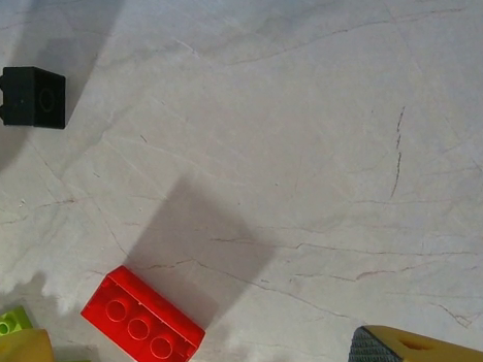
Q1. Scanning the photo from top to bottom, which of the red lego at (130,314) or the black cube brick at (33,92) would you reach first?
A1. The black cube brick.

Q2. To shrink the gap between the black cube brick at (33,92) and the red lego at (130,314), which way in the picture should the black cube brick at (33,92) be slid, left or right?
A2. Right.

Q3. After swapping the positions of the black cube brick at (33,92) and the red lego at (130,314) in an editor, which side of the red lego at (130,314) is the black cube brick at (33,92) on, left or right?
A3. Right.

